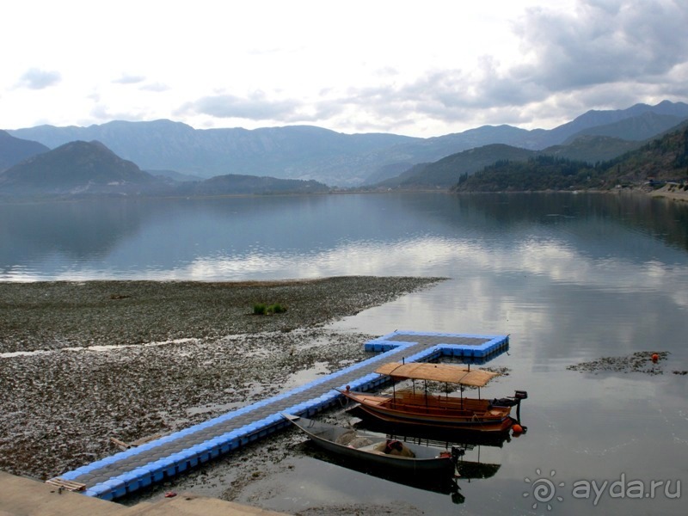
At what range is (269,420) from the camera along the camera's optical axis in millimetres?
26984

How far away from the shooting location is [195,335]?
43.5 metres

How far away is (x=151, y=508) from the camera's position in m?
18.2

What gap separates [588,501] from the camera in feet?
69.1

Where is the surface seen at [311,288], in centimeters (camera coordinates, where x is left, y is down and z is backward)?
(306, 290, -6275)

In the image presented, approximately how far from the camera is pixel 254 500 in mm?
21391

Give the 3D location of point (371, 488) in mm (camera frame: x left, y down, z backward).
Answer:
(-916, 7782, -22359)

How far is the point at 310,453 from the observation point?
25109mm

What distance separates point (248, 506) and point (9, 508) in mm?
6716

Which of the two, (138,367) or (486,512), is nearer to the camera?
(486,512)

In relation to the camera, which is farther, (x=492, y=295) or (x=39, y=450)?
(x=492, y=295)

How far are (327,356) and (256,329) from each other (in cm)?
837

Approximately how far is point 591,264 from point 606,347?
3684cm

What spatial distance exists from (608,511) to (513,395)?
1033 cm

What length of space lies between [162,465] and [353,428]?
26.7 feet

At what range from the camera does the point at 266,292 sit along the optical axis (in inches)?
2394

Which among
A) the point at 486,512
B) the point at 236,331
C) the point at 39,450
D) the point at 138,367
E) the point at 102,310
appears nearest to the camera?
the point at 486,512

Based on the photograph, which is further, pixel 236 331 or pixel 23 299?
pixel 23 299

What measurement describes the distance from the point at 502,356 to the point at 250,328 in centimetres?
1727

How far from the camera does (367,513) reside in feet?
67.3

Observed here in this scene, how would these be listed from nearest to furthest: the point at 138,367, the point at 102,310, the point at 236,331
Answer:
1. the point at 138,367
2. the point at 236,331
3. the point at 102,310

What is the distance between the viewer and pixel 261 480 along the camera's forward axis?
22.9m

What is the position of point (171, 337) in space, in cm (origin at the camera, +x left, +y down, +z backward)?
(1126, 519, -4316)
